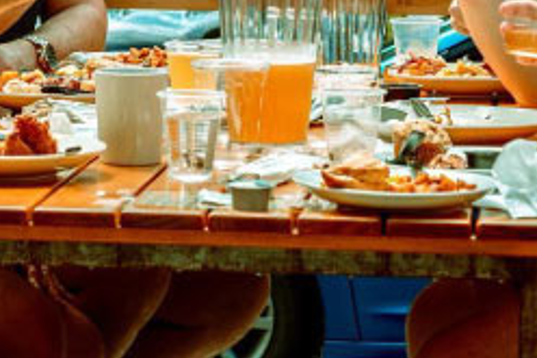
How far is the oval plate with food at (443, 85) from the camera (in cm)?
376.8
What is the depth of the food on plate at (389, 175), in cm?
252.0
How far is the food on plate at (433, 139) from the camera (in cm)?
276.4
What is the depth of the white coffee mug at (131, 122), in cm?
293.9
